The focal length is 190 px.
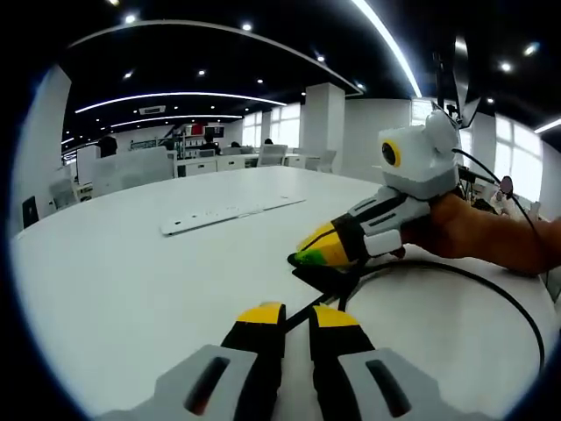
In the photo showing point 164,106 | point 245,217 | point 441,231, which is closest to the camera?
point 441,231

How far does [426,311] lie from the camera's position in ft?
0.372

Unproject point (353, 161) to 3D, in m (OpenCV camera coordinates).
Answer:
(1.748, -1.569, 5.008)

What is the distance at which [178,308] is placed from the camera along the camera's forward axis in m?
0.115

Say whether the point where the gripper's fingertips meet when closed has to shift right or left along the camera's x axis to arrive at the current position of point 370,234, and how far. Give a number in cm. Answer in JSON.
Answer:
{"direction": "right", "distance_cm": 6.7}

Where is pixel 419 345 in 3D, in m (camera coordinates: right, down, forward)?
(0.091, 0.093, 0.085)

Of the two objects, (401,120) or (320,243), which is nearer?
(320,243)

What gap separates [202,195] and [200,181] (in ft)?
0.726

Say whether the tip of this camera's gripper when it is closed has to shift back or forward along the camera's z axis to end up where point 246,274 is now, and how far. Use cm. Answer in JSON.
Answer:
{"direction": "forward", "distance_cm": 4.4}

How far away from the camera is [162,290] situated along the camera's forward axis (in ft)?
0.421

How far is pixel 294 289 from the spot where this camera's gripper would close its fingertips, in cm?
3.1

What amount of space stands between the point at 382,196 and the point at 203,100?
21.086 feet

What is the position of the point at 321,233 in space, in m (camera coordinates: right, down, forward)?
(0.028, 0.018, 0.186)

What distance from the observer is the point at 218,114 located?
560.8 cm

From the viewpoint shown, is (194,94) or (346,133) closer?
(194,94)

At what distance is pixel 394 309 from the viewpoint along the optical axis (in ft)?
0.408

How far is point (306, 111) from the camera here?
4.251m

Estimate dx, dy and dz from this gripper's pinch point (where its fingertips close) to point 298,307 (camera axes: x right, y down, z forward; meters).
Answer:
(0.007, 0.021, 0.008)

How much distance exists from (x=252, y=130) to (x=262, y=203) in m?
6.438

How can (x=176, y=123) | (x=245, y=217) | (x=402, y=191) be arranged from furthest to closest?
1. (x=176, y=123)
2. (x=245, y=217)
3. (x=402, y=191)

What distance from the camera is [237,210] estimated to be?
32.7cm

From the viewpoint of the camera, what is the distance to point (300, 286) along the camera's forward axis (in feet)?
0.512

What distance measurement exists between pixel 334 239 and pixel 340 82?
4.940m

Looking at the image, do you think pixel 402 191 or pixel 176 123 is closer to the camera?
pixel 402 191

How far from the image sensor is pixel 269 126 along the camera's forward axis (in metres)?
6.026

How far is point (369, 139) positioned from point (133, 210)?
5308 millimetres

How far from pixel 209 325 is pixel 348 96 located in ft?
19.801
